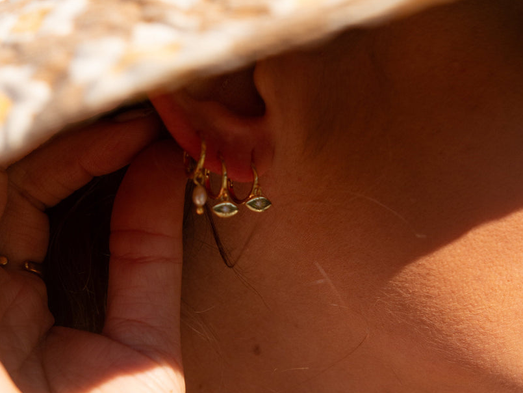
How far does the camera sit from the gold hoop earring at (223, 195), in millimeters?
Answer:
Somewhere near 218 millimeters.
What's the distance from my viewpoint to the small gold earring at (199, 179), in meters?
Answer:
I'd say 0.223 meters.
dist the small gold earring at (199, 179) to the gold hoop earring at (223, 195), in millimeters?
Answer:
Around 9 millimeters.
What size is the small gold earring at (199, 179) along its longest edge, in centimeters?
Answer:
Around 1.8 centimeters, longest side.
